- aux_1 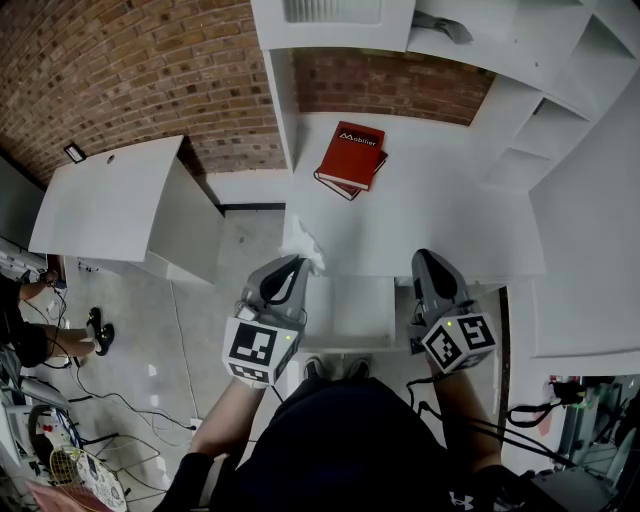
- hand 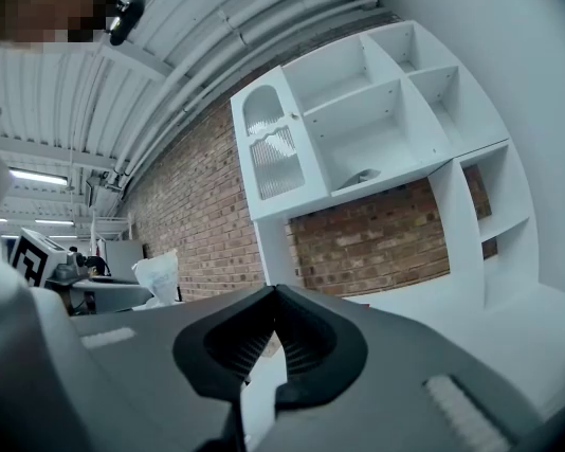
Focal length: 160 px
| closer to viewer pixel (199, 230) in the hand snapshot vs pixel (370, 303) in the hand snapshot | pixel (370, 303) in the hand snapshot |
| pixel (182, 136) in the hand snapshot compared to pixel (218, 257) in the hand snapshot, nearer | pixel (218, 257) in the hand snapshot |
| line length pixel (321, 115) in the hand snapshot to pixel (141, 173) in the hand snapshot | 289.8 centimeters |
